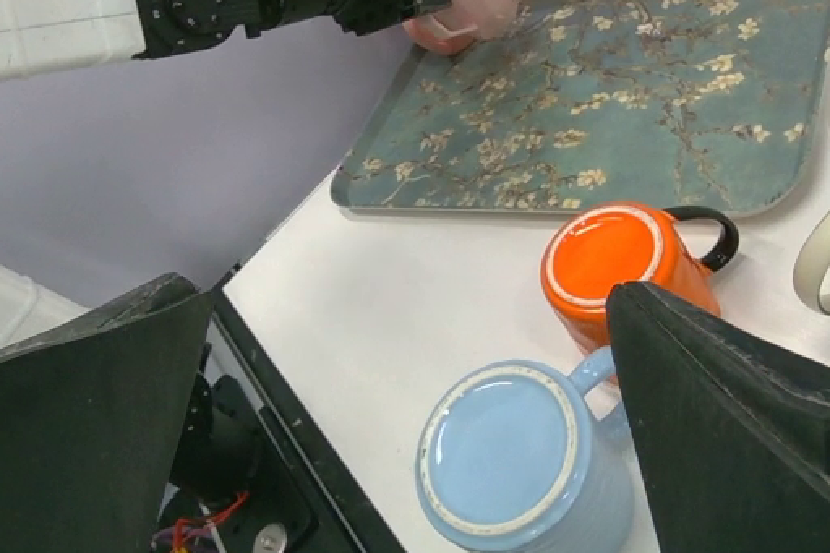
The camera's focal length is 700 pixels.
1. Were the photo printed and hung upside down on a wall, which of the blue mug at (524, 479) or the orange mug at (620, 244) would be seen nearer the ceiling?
the blue mug
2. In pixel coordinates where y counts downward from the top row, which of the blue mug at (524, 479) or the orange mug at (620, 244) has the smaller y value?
the orange mug
